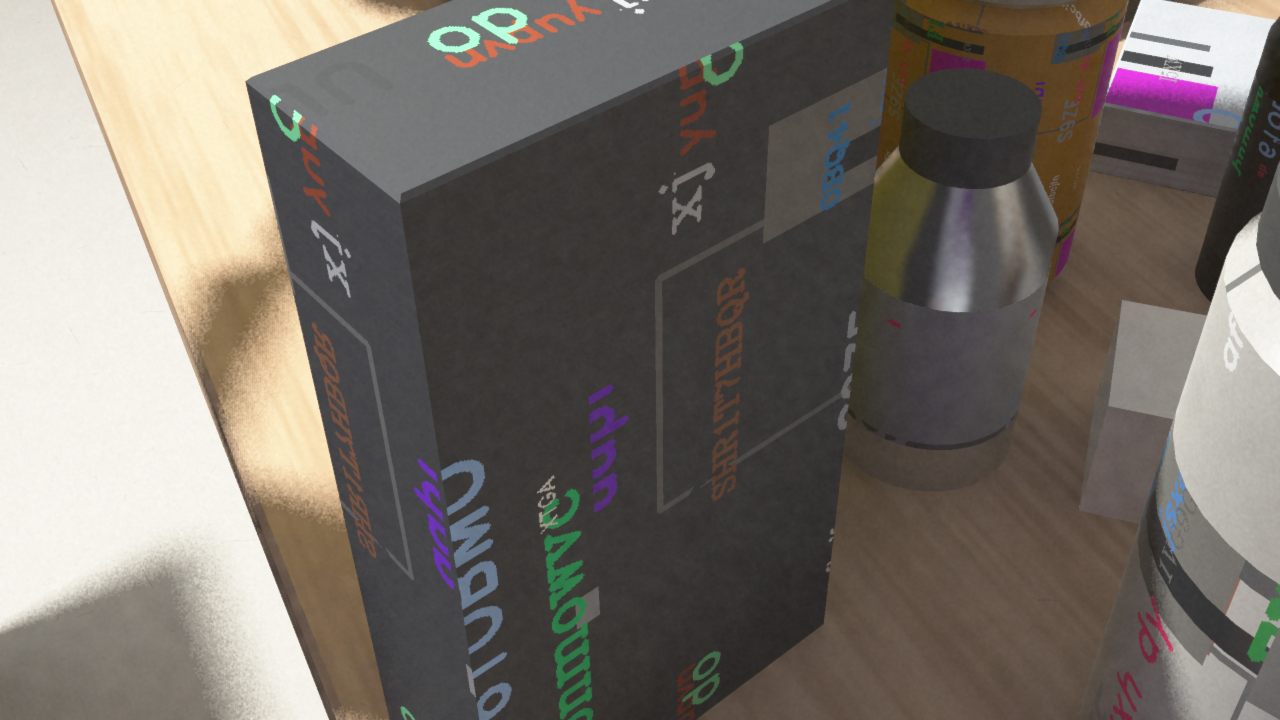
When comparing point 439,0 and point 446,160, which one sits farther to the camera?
point 439,0

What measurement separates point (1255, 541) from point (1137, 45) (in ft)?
1.004

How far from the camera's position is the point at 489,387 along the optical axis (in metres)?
0.208

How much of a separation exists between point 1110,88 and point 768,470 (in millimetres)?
250

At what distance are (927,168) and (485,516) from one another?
0.143 m

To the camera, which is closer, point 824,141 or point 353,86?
point 353,86

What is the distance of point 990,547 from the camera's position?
34.8 centimetres

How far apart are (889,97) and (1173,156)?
0.123 metres

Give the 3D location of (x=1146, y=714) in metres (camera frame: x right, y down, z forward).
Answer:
(0.092, 0.065, 0.257)

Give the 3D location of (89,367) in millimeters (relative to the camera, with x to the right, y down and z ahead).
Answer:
(-618, 8, 1584)

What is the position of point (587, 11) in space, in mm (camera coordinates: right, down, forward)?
(-8, -53, 214)

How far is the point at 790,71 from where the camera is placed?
0.217m

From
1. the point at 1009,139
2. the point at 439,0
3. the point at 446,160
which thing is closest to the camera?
the point at 446,160

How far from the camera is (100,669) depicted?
127.4 cm

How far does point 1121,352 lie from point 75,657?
1.163 m

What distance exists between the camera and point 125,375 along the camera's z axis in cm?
157.3

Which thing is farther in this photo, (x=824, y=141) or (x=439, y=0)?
(x=439, y=0)

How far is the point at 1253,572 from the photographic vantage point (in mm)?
219

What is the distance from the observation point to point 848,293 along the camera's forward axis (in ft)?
0.858

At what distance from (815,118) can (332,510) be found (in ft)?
0.615

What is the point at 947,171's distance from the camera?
1.017 ft

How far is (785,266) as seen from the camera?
243 millimetres

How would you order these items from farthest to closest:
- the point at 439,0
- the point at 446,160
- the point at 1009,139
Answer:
the point at 439,0
the point at 1009,139
the point at 446,160
